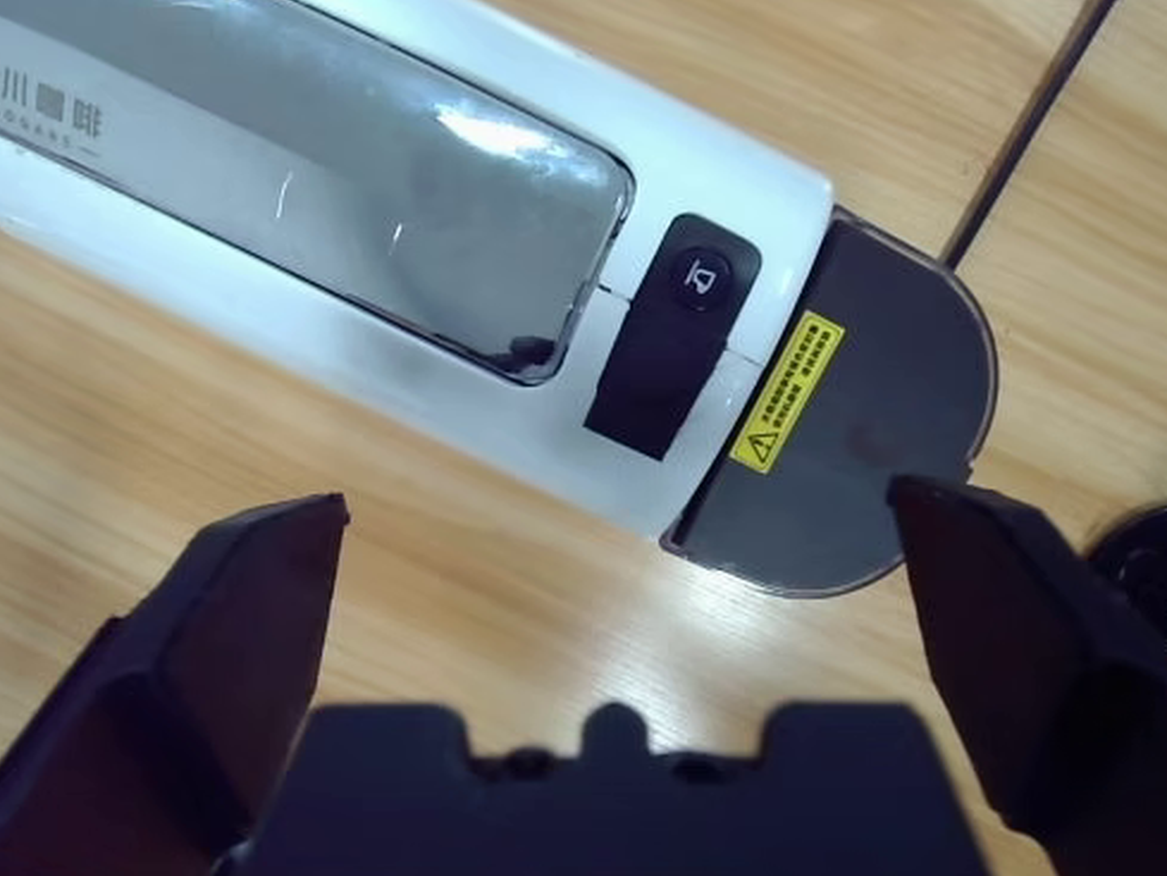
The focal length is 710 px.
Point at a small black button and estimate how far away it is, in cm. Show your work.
Location: (700, 270)
Edges: (701, 247), (701, 309)
Size in the image = 309 − 247 = 62 px
Real size ≈ 1.2 cm
Depth = focal length × real size ÷ size in the image = 710 × 1.2 ÷ 62 = 13.7 cm
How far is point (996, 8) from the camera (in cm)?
32.4
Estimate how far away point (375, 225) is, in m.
0.146
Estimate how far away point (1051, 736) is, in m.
0.084
